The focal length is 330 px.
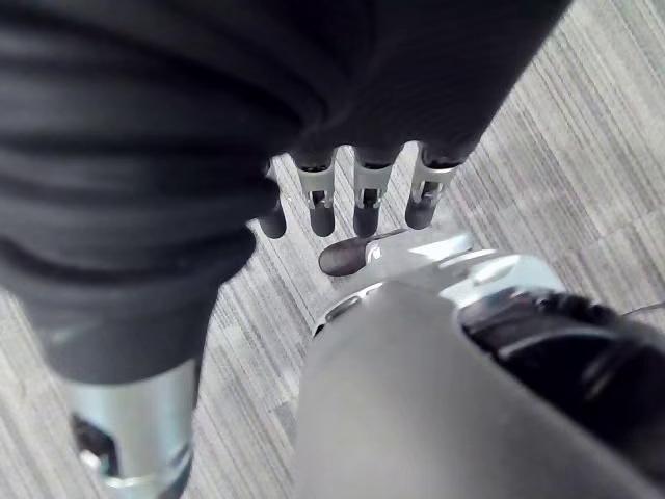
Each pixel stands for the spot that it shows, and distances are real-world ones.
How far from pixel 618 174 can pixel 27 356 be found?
1.159 m

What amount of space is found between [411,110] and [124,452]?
10.4cm

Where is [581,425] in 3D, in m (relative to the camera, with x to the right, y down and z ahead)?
(0.062, 0.037, 0.076)

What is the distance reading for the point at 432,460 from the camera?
7.0 centimetres

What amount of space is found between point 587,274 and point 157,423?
2.476 ft

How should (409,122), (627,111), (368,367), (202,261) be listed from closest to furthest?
1. (202,261)
2. (409,122)
3. (368,367)
4. (627,111)

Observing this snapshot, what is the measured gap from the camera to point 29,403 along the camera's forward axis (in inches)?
25.73

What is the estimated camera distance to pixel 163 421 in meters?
0.074

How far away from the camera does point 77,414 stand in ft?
0.220

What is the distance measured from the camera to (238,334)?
25.38 inches

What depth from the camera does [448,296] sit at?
0.162 metres

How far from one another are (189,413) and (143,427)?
0.039ft

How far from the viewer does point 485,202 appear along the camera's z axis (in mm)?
611

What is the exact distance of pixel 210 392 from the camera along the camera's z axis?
65.7cm

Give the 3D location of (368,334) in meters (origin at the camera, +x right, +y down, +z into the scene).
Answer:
(0.021, 0.028, 0.134)

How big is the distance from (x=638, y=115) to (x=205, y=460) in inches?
40.79

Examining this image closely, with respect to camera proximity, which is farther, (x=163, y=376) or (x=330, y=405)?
(x=330, y=405)

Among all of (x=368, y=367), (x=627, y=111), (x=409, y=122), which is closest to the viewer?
(x=409, y=122)

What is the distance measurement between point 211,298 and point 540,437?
0.071 meters

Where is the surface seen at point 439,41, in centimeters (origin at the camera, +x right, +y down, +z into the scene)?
(2.3, -4.2, 6.2)

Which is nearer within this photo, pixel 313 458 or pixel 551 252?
pixel 313 458

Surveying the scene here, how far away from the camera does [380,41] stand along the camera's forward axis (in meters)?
0.059

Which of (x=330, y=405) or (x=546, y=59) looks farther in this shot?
(x=546, y=59)
